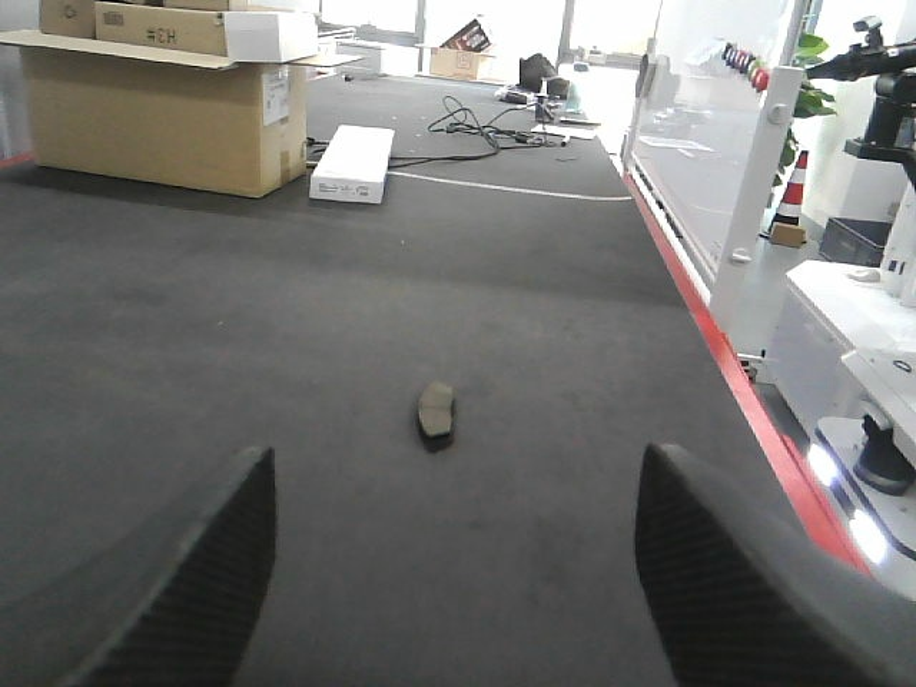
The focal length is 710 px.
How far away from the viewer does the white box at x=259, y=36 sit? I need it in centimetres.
It's about 115.1 centimetres away.
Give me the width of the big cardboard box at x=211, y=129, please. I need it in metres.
Looks like 0.219 metres.
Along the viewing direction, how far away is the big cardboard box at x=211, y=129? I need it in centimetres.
Estimated at 128.1 centimetres.
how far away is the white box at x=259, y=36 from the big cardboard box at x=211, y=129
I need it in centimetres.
Just about 21.3 centimetres.
